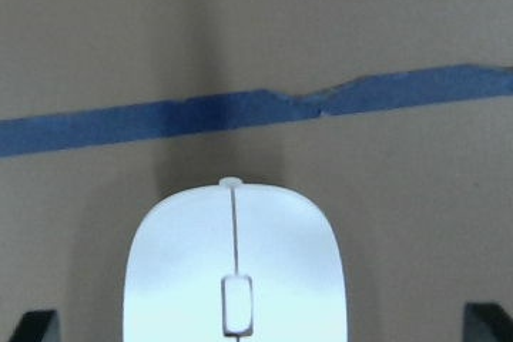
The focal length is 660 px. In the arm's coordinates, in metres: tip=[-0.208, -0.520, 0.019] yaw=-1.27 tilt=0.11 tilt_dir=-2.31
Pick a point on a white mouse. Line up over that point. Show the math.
White mouse: at (235, 309)
Going straight down, the gripper lands at: (254, 312)
Offset right in the picture ≈ -0.005 m
Offset up in the picture ≈ 0.001 m
Picture right, in the arm's axes = (cos(yaw), sin(yaw)) = (cos(-1.27), sin(-1.27)) = (0.296, -0.955)
Picture up, in the arm's axes = (-sin(yaw), cos(yaw)) = (0.955, 0.296)
Move = offset right · picture right + offset up · picture up = -0.005 · (0.296, -0.955) + 0.001 · (0.955, 0.296) = (-0.001, 0.005) m
Goal = tip + move = (-0.208, -0.520) + (-0.001, 0.005) = (-0.209, -0.515) m
Length of the move = √((-0.001)² + 0.005²) = 0.005 m
Already lined up (within 0.02 m)? 0.005 < 0.02, so yes
